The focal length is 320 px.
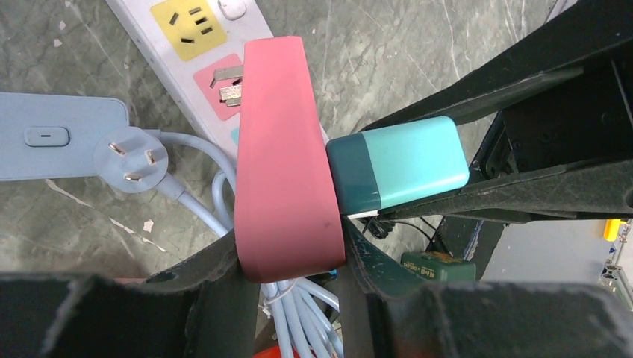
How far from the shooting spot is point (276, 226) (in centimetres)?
8.8

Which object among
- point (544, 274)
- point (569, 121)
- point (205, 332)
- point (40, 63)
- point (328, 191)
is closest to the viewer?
point (205, 332)

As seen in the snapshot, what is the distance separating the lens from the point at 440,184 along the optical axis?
0.105m

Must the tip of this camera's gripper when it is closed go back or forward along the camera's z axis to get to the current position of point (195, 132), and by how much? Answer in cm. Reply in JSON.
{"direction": "forward", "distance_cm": 7.0}

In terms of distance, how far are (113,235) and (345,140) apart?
7.11 inches

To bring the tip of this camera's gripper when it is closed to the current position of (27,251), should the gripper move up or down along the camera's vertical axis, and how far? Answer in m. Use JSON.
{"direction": "down", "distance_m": 0.024}

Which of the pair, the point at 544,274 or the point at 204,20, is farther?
the point at 544,274

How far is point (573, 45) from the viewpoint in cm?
9.7

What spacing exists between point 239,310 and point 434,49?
13.90 inches

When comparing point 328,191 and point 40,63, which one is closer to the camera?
point 328,191

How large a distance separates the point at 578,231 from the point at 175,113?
0.699 m

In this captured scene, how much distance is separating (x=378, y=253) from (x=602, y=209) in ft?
0.227

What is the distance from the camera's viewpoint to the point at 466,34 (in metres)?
0.381

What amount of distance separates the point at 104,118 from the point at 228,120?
70mm

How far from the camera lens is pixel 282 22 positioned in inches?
10.19

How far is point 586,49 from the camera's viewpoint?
0.095 meters

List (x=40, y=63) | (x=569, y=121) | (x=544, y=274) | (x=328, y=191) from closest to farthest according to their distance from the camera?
(x=328, y=191) → (x=569, y=121) → (x=40, y=63) → (x=544, y=274)

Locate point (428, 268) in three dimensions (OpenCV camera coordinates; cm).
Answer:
(11.0, 8.5, 31.3)

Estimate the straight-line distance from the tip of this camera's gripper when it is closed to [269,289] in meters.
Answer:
0.080

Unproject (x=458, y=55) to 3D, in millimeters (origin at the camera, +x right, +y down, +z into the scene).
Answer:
(168, -147, 376)

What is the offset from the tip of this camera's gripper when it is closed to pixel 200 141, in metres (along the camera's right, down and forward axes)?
(-0.067, -0.042, 0.054)

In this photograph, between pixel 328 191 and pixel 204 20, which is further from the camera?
pixel 204 20

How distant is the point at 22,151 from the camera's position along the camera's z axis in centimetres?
16.1

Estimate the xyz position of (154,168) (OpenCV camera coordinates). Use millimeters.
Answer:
(-89, -7, 176)

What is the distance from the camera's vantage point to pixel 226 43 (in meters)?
0.207

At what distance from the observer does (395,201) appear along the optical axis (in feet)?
0.344

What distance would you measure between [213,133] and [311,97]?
4.04 inches
